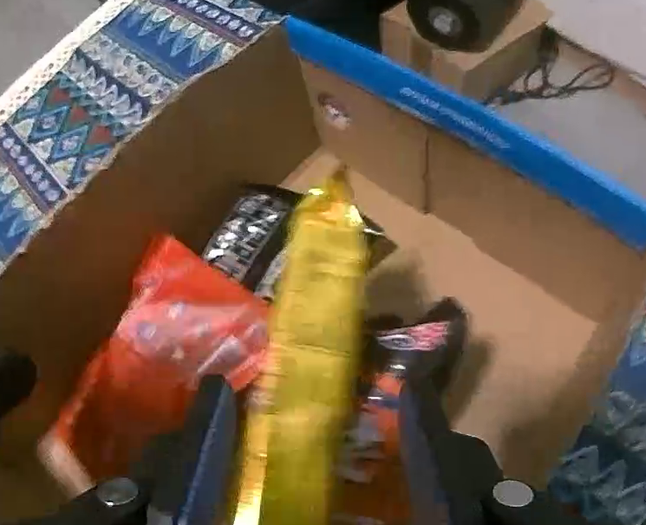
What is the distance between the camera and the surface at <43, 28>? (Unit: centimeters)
113.2 centimeters
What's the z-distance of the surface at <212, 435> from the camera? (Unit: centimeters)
9.4 centimeters
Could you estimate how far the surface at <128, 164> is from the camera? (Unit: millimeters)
244 millimeters
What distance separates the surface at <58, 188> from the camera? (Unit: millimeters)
393 millimeters
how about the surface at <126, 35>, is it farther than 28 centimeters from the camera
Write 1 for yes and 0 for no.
1
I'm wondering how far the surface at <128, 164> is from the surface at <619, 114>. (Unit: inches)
31.3 inches
